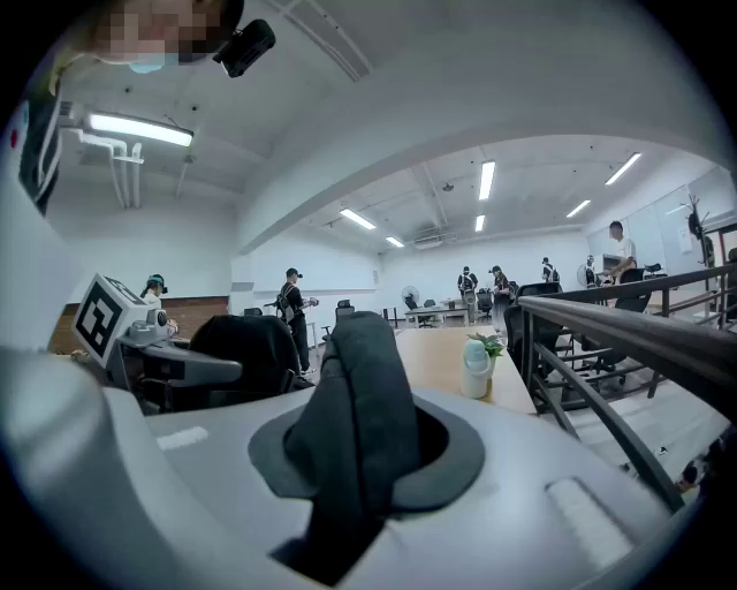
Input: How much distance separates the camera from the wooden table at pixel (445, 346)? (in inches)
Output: 42.4 in.
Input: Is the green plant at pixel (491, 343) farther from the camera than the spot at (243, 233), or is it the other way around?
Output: The spot at (243, 233).
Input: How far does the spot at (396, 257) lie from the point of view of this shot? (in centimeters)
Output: 684.0 cm.
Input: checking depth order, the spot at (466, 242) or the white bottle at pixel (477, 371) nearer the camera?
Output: The white bottle at pixel (477, 371).
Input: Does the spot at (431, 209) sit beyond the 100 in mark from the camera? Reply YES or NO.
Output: YES.
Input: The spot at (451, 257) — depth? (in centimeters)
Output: 605.7 cm.
